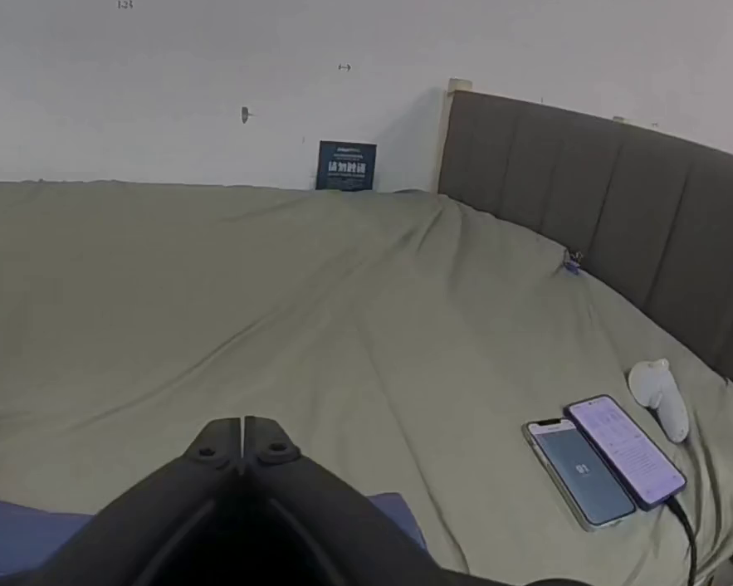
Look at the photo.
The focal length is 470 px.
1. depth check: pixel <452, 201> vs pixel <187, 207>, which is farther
pixel <452, 201>
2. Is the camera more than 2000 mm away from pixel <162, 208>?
nope
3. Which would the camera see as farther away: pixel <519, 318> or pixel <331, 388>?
pixel <519, 318>
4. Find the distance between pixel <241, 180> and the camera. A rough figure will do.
approximately 1253 mm
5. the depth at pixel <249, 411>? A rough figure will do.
approximately 436 mm
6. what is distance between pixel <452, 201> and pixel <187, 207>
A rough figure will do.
approximately 664 mm
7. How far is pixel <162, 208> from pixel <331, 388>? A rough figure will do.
approximately 613 mm
